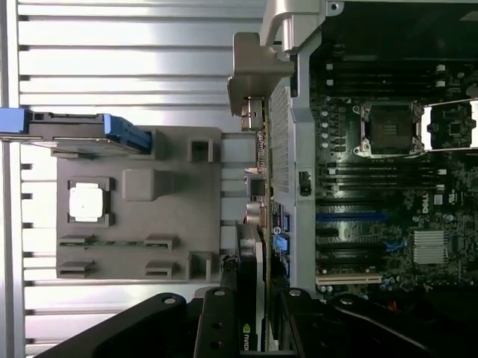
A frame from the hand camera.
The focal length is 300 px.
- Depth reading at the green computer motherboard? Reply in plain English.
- 39.2 cm, roughly.
